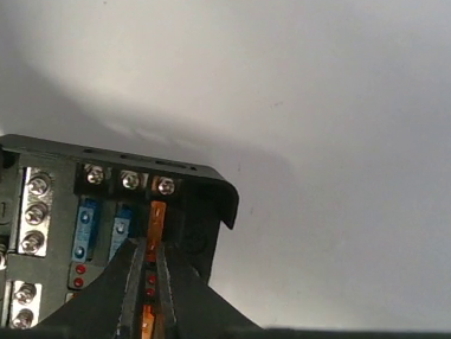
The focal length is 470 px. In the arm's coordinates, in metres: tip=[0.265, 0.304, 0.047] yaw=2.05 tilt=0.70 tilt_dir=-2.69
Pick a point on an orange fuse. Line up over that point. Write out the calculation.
Orange fuse: at (156, 221)
Going straight down, the gripper lands at: (141, 238)
Offset right in the image ≈ 0.005 m
Offset up in the image ≈ 0.006 m
Image right, in the arm's axes = (cos(yaw), sin(yaw)) = (cos(2.05), sin(2.05)) = (-0.461, 0.887)
Image up, in the arm's axes = (-sin(yaw), cos(yaw)) = (-0.887, -0.461)
Move = offset right * image right + offset up * image up = 0.005 * (-0.461, 0.887) + 0.006 * (-0.887, -0.461) = (-0.008, 0.002) m
New position = tip + move = (0.265, 0.304) + (-0.008, 0.002) = (0.257, 0.306) m
Distance to move = sqrt((-0.008)^2 + 0.002^2) = 0.008 m
Lined up to begin with (within 0.02 m)? 0.008 < 0.02, so yes
